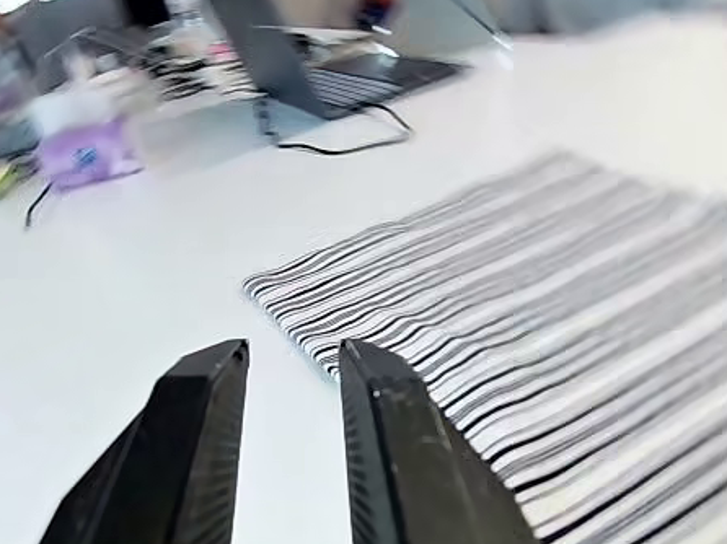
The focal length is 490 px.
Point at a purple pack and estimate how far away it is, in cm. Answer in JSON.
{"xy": [93, 153], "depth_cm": 63.5}
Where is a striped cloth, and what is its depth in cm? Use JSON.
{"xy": [618, 336], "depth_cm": 27.0}
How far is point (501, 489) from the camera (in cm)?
6.1
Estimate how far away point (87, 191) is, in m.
0.626
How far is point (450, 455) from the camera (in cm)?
6.3
